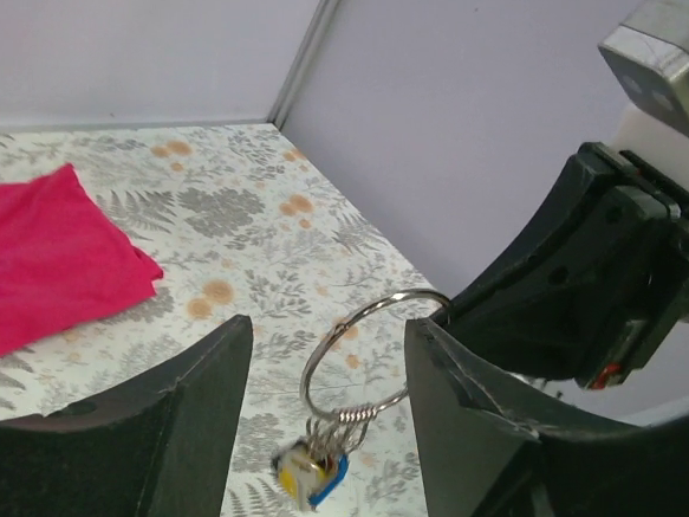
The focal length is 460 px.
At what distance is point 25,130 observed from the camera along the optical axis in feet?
2.03

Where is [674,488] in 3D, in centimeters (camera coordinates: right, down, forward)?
(2.7, 1.9, 3.7)

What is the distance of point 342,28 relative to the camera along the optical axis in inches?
34.39

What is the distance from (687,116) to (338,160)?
812 millimetres

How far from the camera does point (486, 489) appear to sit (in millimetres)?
72

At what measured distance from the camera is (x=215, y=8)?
722mm

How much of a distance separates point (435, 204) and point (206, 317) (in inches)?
18.84

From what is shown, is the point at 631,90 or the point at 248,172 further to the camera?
the point at 248,172

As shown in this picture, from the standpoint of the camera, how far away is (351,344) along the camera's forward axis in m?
0.63

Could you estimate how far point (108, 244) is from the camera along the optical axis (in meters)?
0.53

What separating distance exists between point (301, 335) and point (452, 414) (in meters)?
0.52

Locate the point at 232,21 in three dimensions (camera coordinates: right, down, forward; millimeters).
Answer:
(-185, -390, 761)

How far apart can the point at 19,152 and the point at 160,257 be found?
0.23 metres

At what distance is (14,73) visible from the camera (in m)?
0.59

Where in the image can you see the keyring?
(339,329)

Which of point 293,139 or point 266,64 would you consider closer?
point 266,64

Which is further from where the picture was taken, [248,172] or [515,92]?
[248,172]

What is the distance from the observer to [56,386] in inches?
16.21
